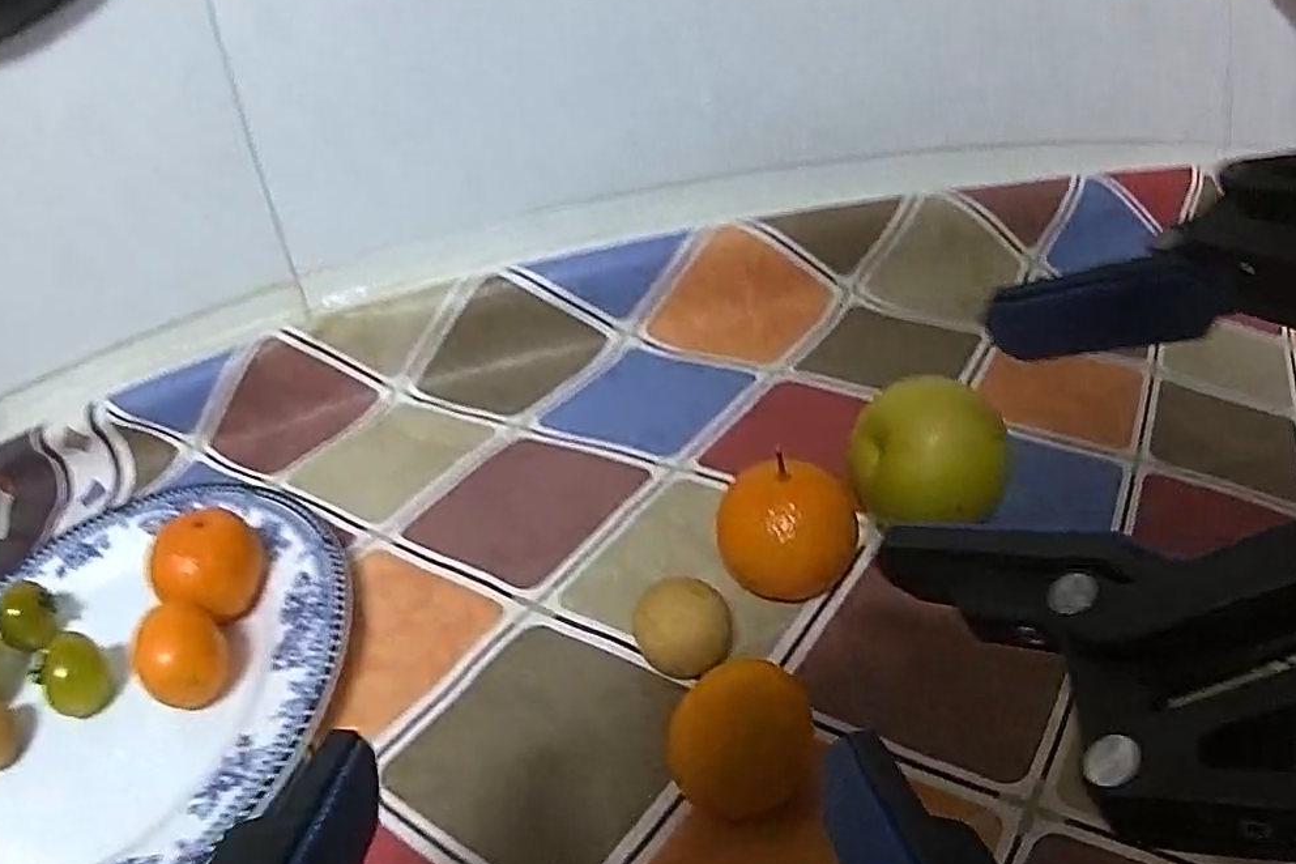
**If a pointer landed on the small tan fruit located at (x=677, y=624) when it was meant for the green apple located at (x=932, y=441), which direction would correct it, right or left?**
Right.

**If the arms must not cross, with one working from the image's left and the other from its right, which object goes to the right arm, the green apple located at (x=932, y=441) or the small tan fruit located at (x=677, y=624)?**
The green apple.

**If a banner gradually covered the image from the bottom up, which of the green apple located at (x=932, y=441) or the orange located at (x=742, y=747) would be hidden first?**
The orange.

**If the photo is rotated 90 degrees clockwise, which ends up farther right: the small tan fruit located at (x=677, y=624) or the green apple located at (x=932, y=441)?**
The green apple.

